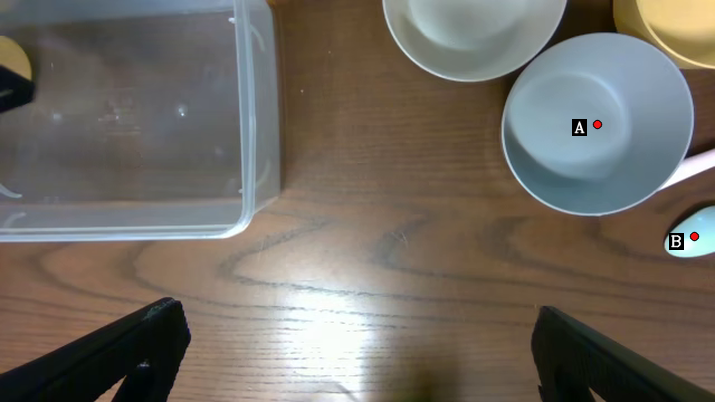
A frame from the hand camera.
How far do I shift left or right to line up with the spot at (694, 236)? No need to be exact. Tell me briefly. 10 inches to the right, approximately.
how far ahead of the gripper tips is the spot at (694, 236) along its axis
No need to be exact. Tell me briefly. Still 7 inches.
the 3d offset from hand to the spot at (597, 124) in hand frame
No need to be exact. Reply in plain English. To get to the spot at (597, 124): 7 inches to the right, 0 inches up and 8 inches forward.
